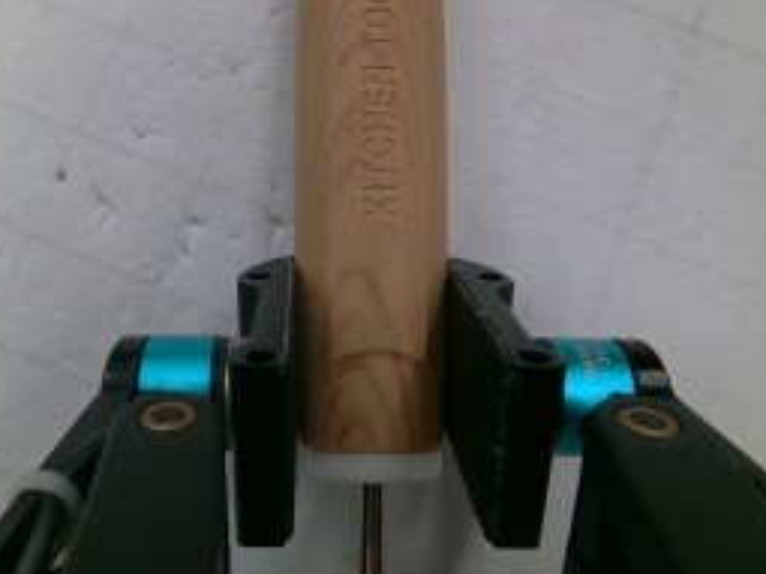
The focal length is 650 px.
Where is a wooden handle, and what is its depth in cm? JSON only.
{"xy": [370, 7], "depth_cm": 8.6}
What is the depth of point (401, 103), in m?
0.085
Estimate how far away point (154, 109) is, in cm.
11.6
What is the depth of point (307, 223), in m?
0.087
